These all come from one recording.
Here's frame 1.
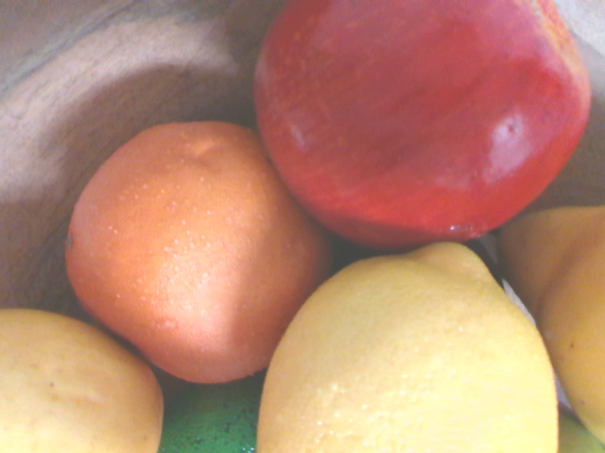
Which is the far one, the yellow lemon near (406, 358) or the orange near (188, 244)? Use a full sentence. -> Ranking the yellow lemon near (406, 358) and the orange near (188, 244) by depth, the farther comes out as the orange.
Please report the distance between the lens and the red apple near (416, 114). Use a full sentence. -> Relative to the camera, the red apple near (416, 114) sits at a depth of 11.1 centimeters.
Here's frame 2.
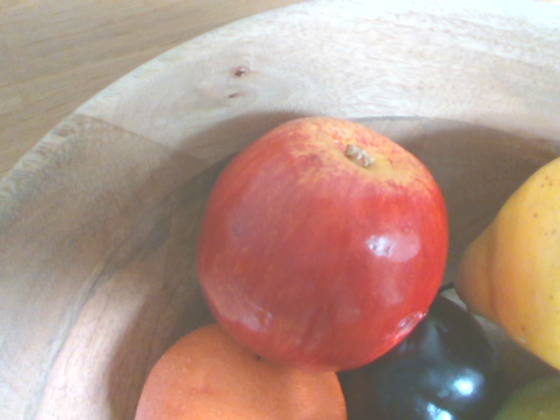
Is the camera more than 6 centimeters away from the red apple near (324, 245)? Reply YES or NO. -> YES
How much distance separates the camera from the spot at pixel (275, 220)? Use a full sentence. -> The depth at the spot at pixel (275, 220) is 13.9 centimeters.
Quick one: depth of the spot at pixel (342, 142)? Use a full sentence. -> The spot at pixel (342, 142) lies at roughly 15.1 centimeters from the camera.
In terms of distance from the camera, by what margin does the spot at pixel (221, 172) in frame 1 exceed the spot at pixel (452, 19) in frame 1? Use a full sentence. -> The offset in depth of the spot at pixel (221, 172) in frame 1 relative to the spot at pixel (452, 19) in frame 1 is 2.4 centimeters.
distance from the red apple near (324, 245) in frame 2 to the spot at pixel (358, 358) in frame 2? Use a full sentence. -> Taking depth into account, the red apple near (324, 245) in frame 2 and the spot at pixel (358, 358) in frame 2 are 3.4 centimeters apart.
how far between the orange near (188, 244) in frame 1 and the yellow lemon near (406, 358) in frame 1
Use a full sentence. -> A string stretched from the orange near (188, 244) in frame 1 to the yellow lemon near (406, 358) in frame 1 would measure 5.5 centimeters.
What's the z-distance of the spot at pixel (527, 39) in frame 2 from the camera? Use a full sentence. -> Seen from the camera, the spot at pixel (527, 39) in frame 2 lies at a depth of 16.5 centimeters.
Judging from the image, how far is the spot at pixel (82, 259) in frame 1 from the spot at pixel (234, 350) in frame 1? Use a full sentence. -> From the spot at pixel (82, 259) in frame 1 to the spot at pixel (234, 350) in frame 1 it is 4.1 centimeters.
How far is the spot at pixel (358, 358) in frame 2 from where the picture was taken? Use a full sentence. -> The depth of the spot at pixel (358, 358) in frame 2 is 14.5 centimeters.
